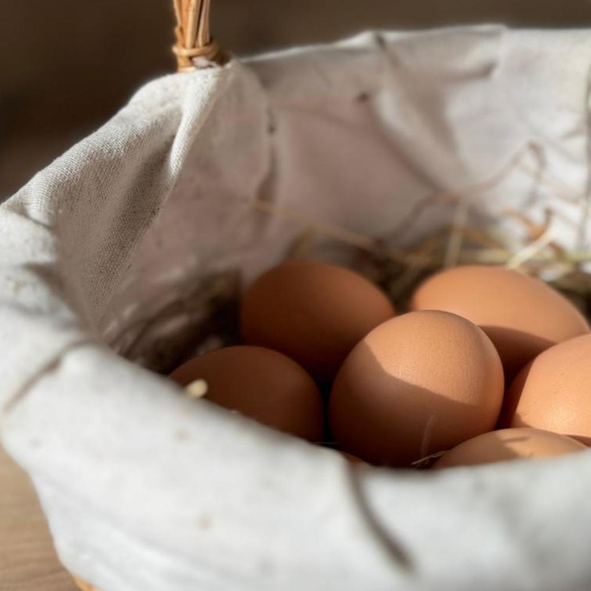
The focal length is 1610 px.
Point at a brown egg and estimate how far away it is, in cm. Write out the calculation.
Location: (504, 308)
Endpoints: (422, 282), (586, 332)
Apparent size = √((586 - 422)² + (332 - 282)²) = 171 px
Actual size ≈ 5.3 cm
Distance = focal length × actual size / apparent size = 1610 × 5.3 / 171 = 49.9 cm
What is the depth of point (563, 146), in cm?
55.2
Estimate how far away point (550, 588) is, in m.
0.346
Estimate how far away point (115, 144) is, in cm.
46.1
